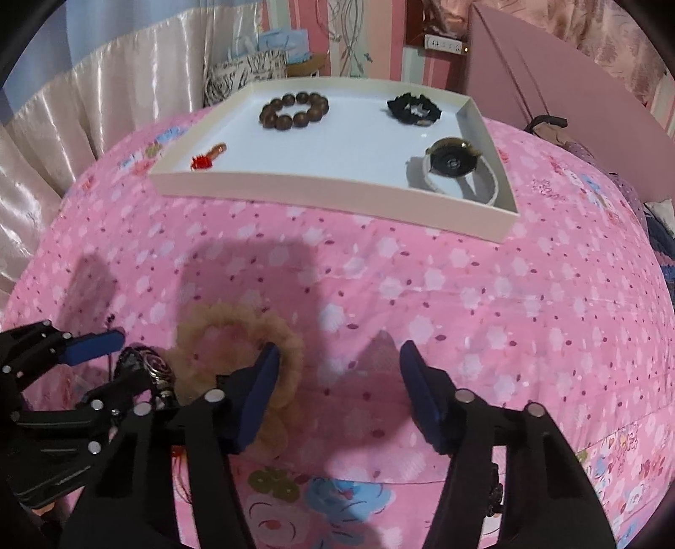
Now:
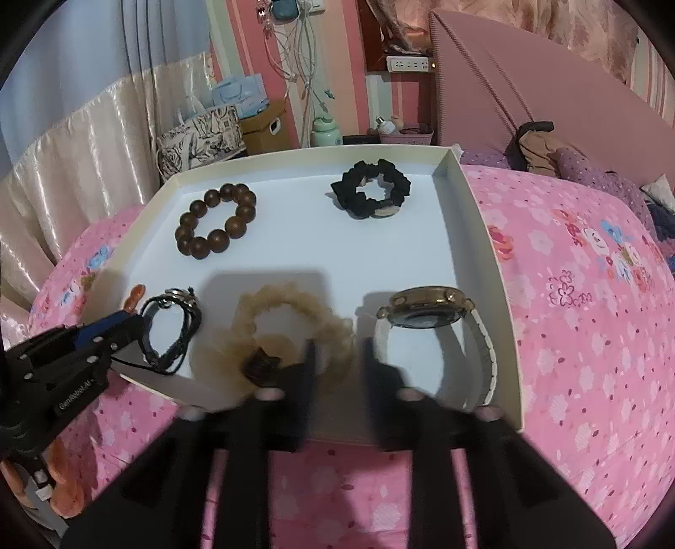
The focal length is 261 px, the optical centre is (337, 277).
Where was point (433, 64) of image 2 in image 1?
[465, 49]
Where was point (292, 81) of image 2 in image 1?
[335, 41]
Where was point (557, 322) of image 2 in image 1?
[538, 200]
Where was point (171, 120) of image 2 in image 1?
[220, 56]
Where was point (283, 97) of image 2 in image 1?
[325, 53]
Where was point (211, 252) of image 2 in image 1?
[292, 127]
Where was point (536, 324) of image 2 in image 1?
[523, 196]
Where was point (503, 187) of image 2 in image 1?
[505, 131]
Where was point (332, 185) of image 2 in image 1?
[388, 102]
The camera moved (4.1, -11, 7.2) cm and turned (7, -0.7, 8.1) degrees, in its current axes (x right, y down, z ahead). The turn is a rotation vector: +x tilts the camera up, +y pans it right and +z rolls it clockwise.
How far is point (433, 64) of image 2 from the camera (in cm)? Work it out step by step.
Match in image 1: (465, 49)
Lens distortion: too large to triangulate
Depth ≈ 60.9 cm
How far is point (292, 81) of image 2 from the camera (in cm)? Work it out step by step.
Match in image 1: (335, 41)
Lens distortion: too large to triangulate
Depth ≈ 74.3 cm
